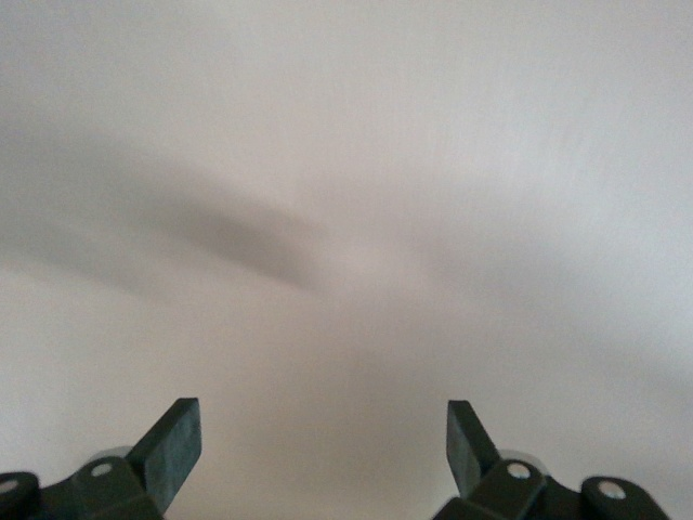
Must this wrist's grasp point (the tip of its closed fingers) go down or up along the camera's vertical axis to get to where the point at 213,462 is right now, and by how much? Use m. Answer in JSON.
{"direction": "down", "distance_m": 0.077}

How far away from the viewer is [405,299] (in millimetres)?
256

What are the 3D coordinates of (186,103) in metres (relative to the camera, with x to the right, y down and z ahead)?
(-0.079, -0.078, 0.201)

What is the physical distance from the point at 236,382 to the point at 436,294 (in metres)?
0.139

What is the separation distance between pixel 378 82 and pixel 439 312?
138mm

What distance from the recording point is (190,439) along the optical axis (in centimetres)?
14.3

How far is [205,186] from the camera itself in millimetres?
218

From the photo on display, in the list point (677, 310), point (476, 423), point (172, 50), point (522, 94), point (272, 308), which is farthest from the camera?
point (677, 310)

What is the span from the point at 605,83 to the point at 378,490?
12.14 inches

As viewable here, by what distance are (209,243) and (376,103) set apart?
0.115 meters

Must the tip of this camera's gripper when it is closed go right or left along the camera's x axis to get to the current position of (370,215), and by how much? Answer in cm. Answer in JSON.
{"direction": "right", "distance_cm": 2.2}

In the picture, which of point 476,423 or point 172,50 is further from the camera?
point 172,50

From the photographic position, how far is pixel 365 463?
0.309m

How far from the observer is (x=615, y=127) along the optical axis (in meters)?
0.225

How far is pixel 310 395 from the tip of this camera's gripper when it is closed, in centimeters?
11.8

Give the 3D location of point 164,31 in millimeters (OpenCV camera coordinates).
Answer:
(-84, -106, 189)

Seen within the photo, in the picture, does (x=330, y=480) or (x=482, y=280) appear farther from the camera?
(x=330, y=480)

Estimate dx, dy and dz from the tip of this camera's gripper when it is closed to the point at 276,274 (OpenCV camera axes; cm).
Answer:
(-3.2, -5.7, 7.7)

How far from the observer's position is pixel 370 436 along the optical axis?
0.298m

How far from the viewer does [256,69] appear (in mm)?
198

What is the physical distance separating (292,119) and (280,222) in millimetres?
54

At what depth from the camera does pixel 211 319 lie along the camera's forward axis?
0.249 m

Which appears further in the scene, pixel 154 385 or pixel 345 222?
pixel 154 385

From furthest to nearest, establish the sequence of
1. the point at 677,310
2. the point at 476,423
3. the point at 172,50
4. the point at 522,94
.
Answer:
the point at 677,310 > the point at 522,94 > the point at 172,50 > the point at 476,423

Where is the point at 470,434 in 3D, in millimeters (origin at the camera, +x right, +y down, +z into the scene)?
(36, 50, 124)

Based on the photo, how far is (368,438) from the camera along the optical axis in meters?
0.299
